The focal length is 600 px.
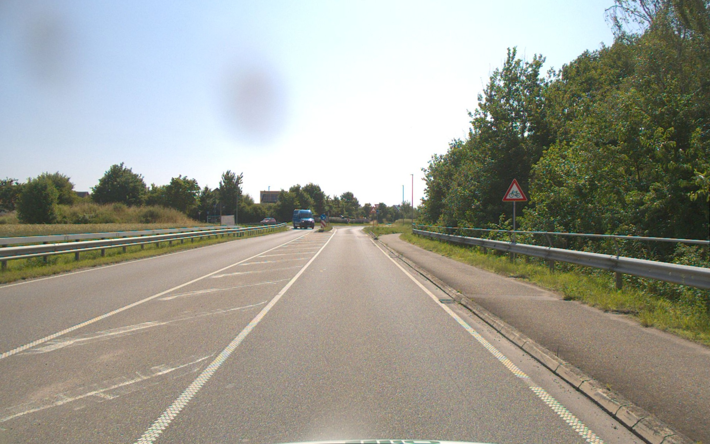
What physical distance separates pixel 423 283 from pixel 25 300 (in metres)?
8.67

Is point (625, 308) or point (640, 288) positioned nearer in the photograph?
point (625, 308)

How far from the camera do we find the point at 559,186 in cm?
2233

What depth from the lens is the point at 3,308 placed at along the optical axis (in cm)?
991

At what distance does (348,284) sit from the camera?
47.5ft

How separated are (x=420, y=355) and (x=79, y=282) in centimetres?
1019

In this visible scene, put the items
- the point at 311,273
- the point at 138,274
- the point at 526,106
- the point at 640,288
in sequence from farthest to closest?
the point at 526,106 > the point at 311,273 > the point at 138,274 > the point at 640,288

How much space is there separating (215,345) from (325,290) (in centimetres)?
588

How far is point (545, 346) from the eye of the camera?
6.95m

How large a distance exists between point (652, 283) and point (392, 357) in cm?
750

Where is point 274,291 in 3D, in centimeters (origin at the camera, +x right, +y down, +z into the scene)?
(-188, 150, 1292)

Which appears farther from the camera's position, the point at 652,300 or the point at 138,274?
the point at 138,274

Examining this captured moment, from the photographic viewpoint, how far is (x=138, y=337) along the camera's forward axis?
304 inches

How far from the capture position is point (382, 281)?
1536 cm

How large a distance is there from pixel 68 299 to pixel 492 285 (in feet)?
29.2

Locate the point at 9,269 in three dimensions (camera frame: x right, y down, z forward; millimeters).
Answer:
(-8539, 1184, 14505)

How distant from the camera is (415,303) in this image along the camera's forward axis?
11276mm

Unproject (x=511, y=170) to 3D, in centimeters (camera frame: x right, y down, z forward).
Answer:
(755, -231, 2986)

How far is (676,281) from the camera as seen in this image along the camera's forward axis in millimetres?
9737

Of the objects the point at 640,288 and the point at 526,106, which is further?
the point at 526,106

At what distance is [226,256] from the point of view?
2417 centimetres

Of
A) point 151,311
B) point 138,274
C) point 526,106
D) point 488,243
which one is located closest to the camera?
point 151,311

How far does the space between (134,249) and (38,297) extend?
49.8ft
